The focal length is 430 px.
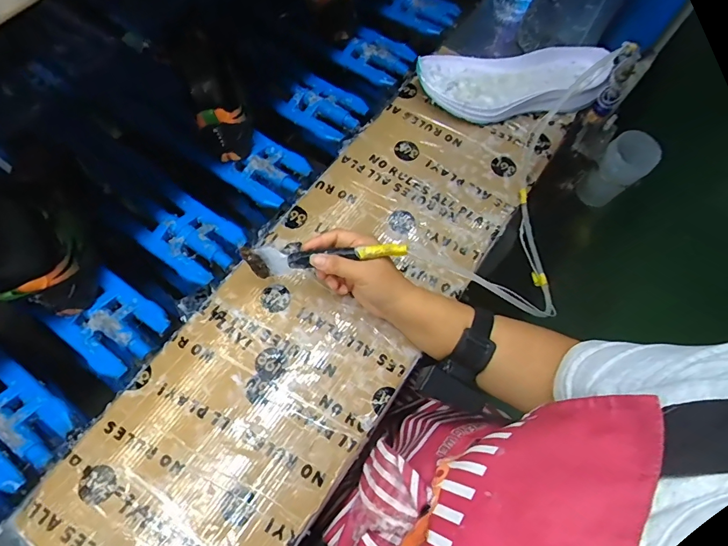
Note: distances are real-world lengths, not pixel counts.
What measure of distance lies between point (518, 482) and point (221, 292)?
367 millimetres

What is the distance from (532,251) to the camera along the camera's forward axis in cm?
58.0

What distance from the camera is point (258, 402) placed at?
449 mm

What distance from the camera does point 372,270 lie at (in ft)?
1.423

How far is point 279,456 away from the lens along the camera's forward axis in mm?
431

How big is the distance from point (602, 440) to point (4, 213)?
0.553 m

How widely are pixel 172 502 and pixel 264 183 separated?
40.4 centimetres

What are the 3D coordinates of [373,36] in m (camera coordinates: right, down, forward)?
(0.017, -0.408, 0.738)

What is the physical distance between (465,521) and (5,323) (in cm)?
76.3

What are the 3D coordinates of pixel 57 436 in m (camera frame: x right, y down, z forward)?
(-0.331, 0.177, 0.461)

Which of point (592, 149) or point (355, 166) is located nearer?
point (355, 166)

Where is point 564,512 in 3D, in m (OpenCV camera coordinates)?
(0.106, 0.127, 0.225)

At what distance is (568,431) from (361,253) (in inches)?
9.74

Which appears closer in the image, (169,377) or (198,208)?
(169,377)

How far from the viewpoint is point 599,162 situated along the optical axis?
2.489 ft

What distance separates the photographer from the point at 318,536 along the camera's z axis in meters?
0.460

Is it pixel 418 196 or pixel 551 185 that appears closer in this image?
pixel 418 196

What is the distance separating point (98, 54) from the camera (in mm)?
696

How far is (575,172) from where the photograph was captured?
0.776 metres

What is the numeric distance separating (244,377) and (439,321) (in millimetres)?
215

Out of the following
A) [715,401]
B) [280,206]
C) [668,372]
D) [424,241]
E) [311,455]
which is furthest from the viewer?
[280,206]

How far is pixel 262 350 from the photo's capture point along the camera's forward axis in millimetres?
471

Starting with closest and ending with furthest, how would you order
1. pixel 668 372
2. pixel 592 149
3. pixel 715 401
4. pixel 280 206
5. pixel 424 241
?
pixel 715 401 → pixel 668 372 → pixel 424 241 → pixel 280 206 → pixel 592 149
